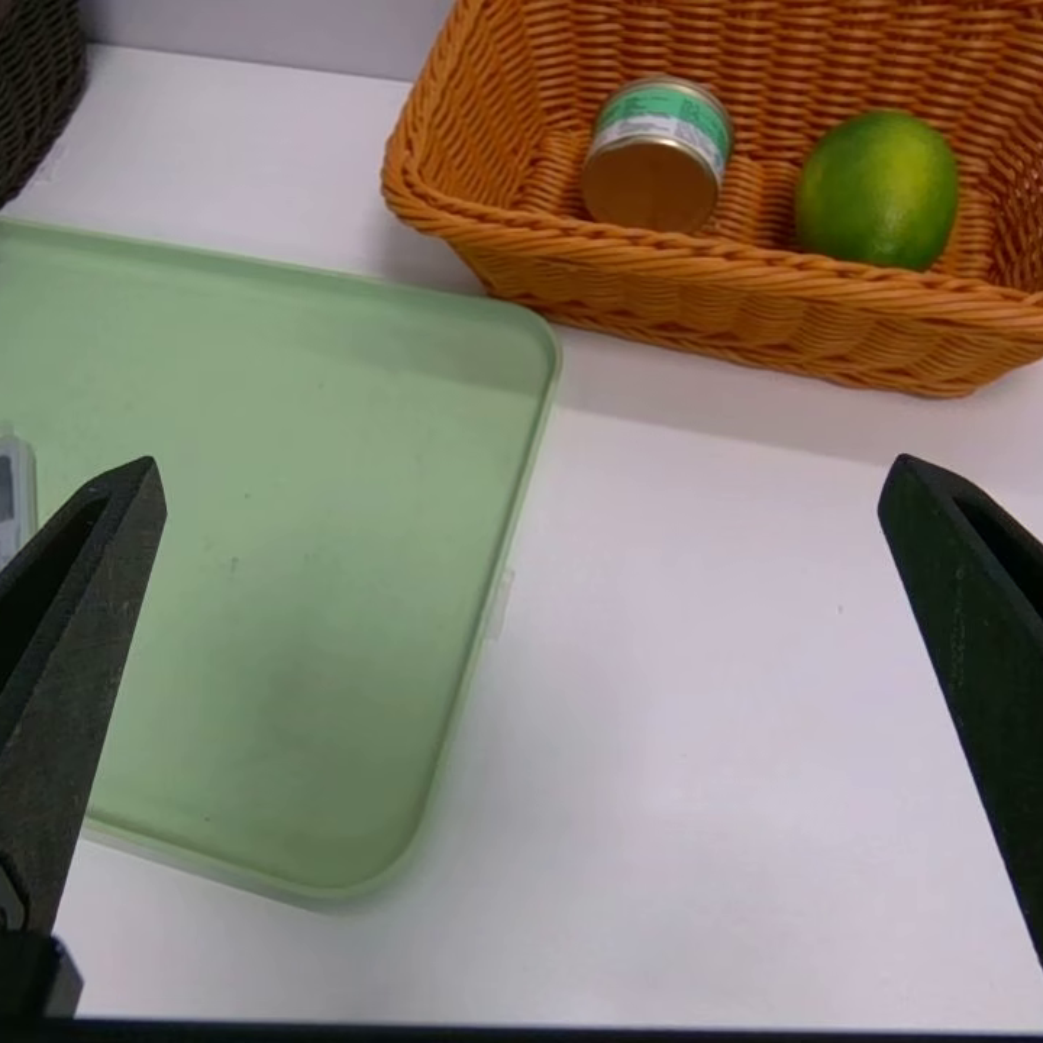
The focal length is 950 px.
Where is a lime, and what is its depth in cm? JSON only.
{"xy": [877, 186], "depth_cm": 38.5}
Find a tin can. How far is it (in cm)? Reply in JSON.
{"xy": [658, 154], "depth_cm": 40.9}
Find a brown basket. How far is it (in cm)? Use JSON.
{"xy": [1039, 77], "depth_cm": 41.6}
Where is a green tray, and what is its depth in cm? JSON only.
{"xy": [331, 396], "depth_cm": 43.4}
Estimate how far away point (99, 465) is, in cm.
41.9
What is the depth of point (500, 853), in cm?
32.4
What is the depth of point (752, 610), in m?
0.369
